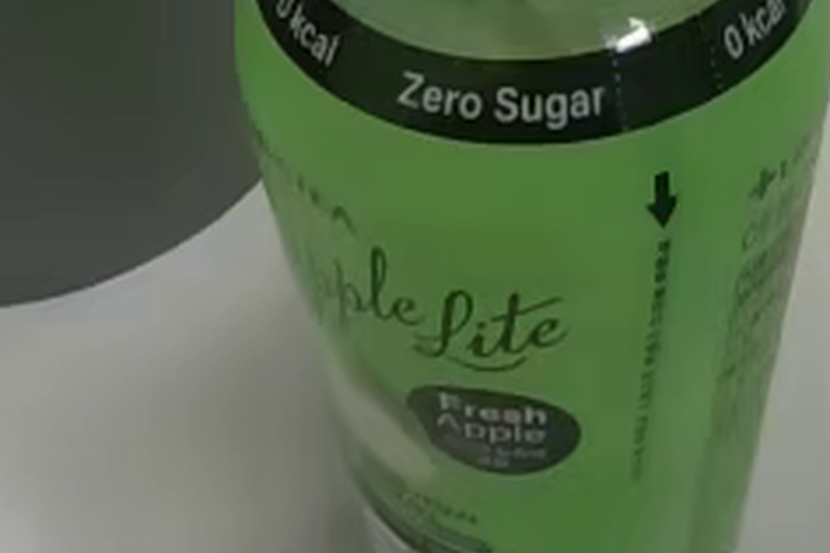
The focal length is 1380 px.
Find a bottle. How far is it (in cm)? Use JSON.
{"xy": [537, 82], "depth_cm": 11.8}
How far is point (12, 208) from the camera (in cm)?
28.6
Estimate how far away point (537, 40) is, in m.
0.118
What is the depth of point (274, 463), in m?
0.281
